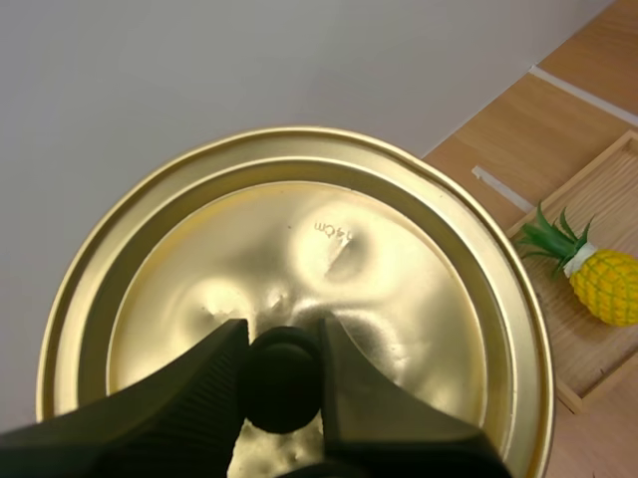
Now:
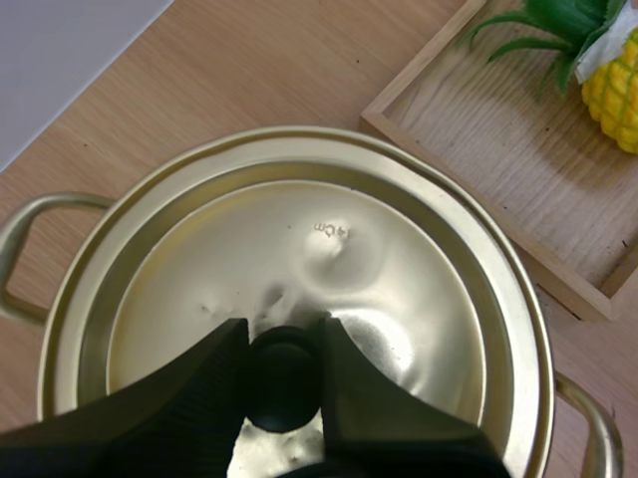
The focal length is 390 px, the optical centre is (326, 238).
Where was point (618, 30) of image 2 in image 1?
[580, 257]
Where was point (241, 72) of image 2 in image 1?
hidden
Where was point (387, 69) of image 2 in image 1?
hidden
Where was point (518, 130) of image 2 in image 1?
[539, 296]
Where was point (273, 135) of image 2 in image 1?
moved
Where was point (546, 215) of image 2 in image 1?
[552, 346]
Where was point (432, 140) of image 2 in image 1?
hidden
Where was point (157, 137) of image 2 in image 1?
hidden
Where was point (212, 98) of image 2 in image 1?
hidden
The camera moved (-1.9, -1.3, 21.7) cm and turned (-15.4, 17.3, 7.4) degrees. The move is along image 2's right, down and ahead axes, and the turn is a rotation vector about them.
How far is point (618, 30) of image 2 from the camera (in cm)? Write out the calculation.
In image 1: (580, 257)
Lens distortion: small
Without the rotation = (580, 257) rotated by (15.4, -17.3, -7.4) degrees = (435, 132)
Disparity in x = 435 - 618 = -183 px
Pixels from centre = 435 - 326 = 109 px
Depth = (focal length * move right - pixels from centre * move ahead) / disparity = (390 * (-1.9) - 109 * 21.7) / (-183) = (-741 - 2365.3) / (-183) = -3106.3 / (-183) = 17.0 cm
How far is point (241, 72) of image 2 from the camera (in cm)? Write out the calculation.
In image 1: hidden, so can't triangulate
Depth ~ 23.5 cm
